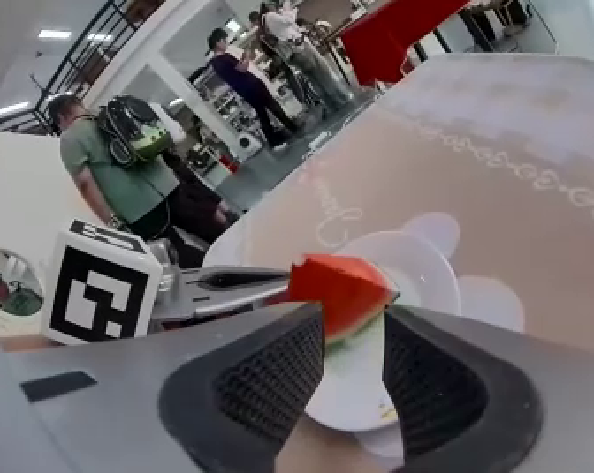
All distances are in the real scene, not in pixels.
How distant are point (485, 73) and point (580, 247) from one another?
26.4cm

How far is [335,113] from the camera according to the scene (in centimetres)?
279.5

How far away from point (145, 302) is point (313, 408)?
0.14 m

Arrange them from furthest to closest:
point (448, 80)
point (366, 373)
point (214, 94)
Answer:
point (214, 94) > point (448, 80) > point (366, 373)

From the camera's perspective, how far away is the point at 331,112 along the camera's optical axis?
288.8 cm

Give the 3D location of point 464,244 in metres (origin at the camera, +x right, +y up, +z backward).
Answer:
(0.119, -0.010, -0.171)

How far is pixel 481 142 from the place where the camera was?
199 mm

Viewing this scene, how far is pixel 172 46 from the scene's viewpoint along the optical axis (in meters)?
3.94

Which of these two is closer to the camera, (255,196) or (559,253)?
(559,253)

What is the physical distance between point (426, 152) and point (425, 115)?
0.263 feet

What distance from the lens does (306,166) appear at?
470 mm

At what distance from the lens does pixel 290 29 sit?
2.13m

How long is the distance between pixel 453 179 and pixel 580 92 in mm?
144

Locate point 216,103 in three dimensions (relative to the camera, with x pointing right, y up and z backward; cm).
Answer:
(-141.0, 213.5, -407.5)

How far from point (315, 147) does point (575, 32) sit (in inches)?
90.61

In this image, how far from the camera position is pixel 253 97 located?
3042mm

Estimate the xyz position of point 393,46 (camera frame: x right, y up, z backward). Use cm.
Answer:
(36.9, 76.3, -85.0)

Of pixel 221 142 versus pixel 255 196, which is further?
pixel 221 142

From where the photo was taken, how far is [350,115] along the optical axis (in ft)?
7.84

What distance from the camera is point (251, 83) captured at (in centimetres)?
291.8

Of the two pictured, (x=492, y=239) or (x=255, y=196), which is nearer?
(x=492, y=239)

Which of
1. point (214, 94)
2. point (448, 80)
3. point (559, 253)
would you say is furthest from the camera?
point (214, 94)

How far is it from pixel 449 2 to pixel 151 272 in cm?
136.8
